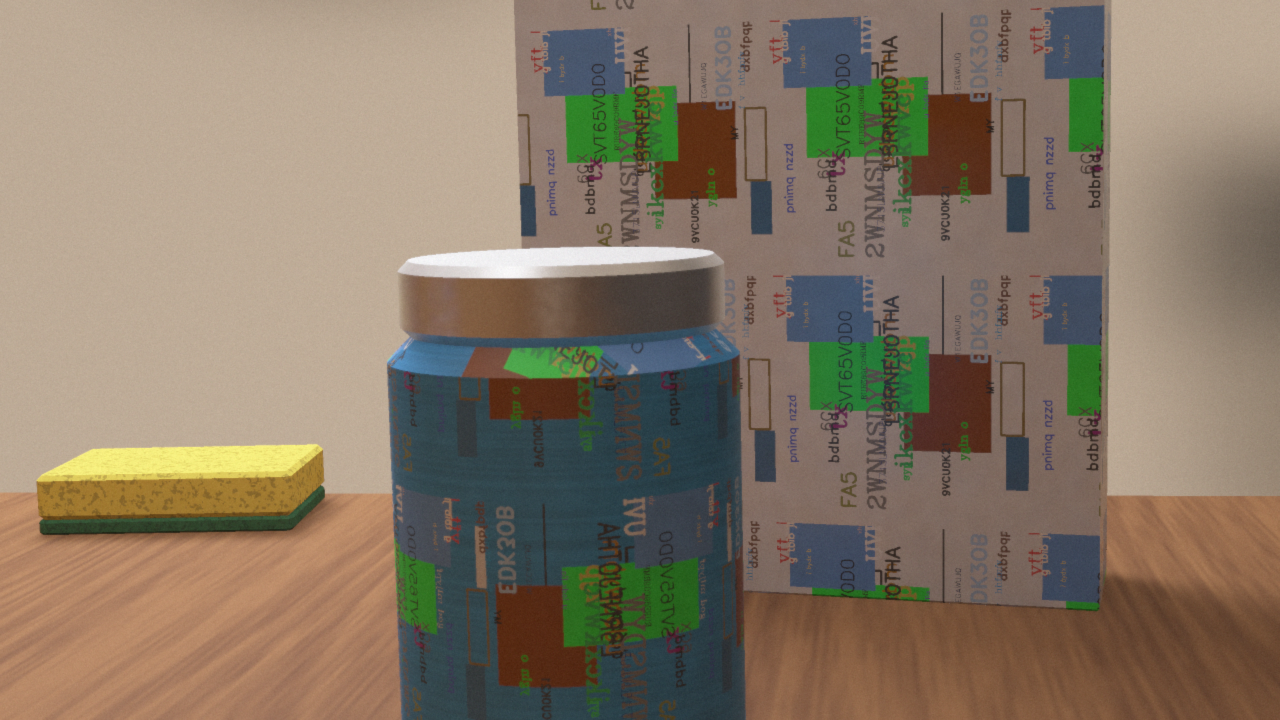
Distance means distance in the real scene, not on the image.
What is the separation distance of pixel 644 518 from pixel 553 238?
277mm

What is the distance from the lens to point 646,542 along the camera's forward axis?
0.321 m

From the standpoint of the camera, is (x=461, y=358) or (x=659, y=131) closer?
(x=461, y=358)

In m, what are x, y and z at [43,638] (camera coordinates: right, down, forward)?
(-0.188, 0.088, 0.545)

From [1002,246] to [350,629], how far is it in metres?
0.238

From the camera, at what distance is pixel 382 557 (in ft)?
2.116

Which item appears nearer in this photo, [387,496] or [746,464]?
[746,464]

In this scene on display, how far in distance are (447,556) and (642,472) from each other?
40 mm

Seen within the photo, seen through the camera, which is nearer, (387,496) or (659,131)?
(659,131)

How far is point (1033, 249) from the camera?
0.539 metres

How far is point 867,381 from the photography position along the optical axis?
0.560 metres

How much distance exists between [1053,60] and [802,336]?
11.7 centimetres

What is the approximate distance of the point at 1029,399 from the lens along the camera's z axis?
0.545 meters

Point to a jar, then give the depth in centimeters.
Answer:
(567, 487), 31.6 centimeters

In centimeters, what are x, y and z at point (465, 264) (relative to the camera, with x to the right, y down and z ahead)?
(-3.3, -1.8, 32.6)

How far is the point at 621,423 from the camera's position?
1.038ft

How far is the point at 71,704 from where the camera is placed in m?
0.478

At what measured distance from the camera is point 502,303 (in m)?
0.316
